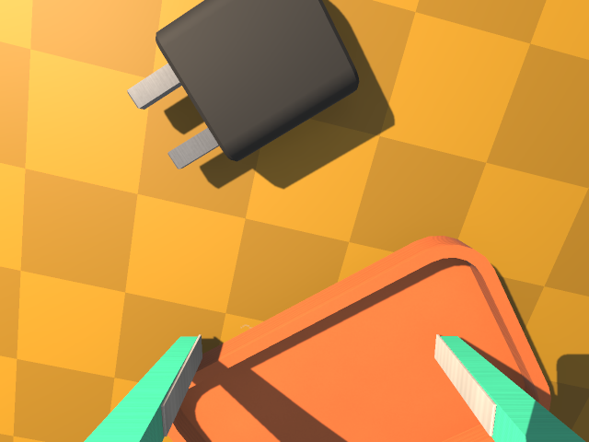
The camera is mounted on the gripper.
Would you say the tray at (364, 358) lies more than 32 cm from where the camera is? no
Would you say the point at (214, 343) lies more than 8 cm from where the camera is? yes
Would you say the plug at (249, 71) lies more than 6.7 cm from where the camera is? yes
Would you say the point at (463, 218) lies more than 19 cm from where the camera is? no
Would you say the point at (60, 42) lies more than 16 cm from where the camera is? no
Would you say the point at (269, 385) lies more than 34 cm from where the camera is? no
